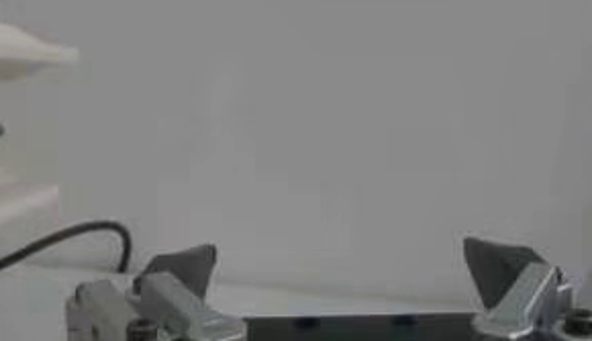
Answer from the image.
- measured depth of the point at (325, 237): 582 mm
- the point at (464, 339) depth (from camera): 163 mm
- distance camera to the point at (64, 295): 521 mm
